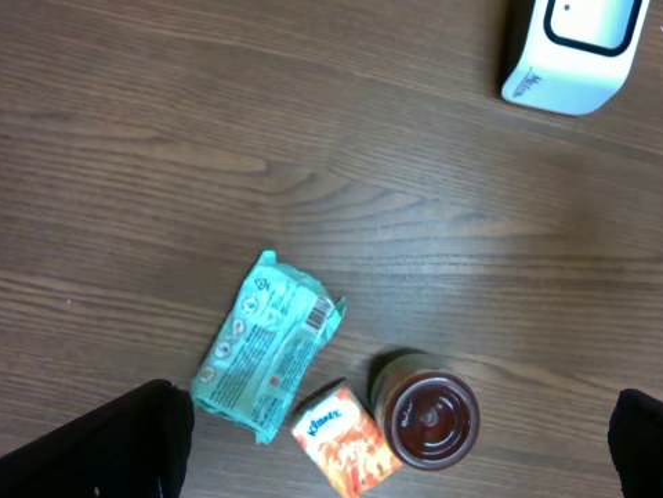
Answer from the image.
To reach the teal packet, the hand has to go left.
Measured along the approach axis, the fingertips are short of the teal packet by 20.8 cm.
